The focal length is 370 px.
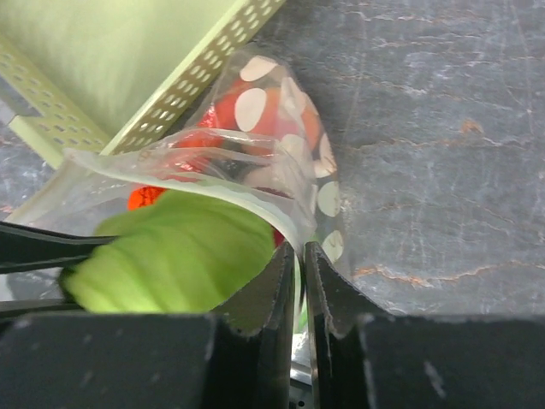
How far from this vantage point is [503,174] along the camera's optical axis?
1.041ft

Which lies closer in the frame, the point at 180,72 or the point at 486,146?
the point at 180,72

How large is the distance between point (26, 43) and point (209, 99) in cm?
17.3

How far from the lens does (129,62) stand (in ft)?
1.120

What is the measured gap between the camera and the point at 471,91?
31.3 cm

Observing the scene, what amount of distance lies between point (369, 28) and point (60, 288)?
30.2cm

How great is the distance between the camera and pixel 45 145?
10.67 inches

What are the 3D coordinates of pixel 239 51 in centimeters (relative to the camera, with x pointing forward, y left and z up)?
(31.2, 2.7, 12.7)

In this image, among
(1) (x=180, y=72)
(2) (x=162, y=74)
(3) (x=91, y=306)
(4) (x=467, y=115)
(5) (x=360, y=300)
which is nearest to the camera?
(5) (x=360, y=300)

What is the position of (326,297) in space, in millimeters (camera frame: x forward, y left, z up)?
(88, -13, -22)

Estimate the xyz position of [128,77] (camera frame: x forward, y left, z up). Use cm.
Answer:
(34.3, 12.8, 11.4)

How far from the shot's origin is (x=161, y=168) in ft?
0.562

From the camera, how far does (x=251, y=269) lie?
0.489 ft

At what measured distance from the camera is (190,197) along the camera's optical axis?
0.531 feet

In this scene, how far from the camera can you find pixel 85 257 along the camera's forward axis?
0.141 metres

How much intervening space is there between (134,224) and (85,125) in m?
0.222

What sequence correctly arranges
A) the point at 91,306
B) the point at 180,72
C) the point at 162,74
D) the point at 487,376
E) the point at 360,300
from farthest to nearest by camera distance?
the point at 162,74 → the point at 180,72 → the point at 91,306 → the point at 360,300 → the point at 487,376

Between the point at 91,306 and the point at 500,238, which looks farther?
the point at 500,238

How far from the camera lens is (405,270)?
1.106ft

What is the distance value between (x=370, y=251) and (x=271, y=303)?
0.271m

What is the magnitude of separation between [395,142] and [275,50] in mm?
134

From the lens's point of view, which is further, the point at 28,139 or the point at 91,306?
the point at 28,139
